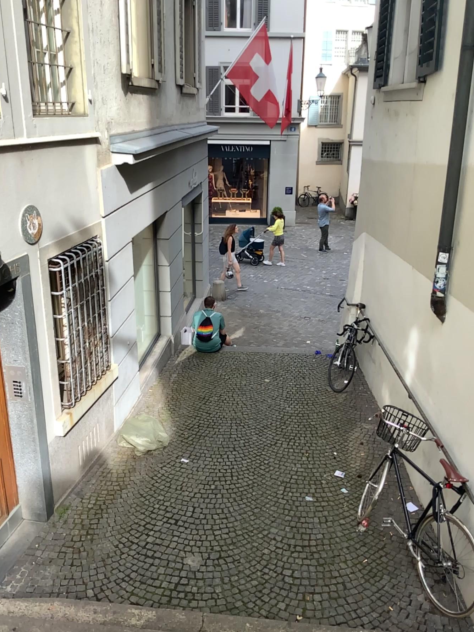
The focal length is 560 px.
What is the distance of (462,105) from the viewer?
420cm

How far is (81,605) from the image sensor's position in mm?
3847

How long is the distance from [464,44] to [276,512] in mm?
4091

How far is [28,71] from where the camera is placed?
175 inches

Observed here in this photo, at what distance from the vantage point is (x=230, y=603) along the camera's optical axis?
12.9 ft

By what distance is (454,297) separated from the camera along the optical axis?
456cm

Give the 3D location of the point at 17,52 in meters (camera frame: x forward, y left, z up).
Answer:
(3.68, 1.44, 1.73)

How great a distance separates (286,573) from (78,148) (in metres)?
3.75

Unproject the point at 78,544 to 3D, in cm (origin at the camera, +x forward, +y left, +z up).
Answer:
(461, 127, -184)

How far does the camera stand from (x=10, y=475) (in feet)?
15.0

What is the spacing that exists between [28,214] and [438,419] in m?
3.55

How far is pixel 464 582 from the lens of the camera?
3989mm

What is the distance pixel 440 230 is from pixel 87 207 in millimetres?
3009

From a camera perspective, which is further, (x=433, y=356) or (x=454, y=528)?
(x=433, y=356)

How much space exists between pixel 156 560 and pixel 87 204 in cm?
300

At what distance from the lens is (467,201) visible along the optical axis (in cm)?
435

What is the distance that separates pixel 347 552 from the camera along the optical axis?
14.9 feet

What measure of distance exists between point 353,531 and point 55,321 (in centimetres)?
304

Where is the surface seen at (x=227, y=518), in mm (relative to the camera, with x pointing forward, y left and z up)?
(4952, 77, -1757)

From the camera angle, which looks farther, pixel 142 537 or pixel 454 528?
pixel 142 537
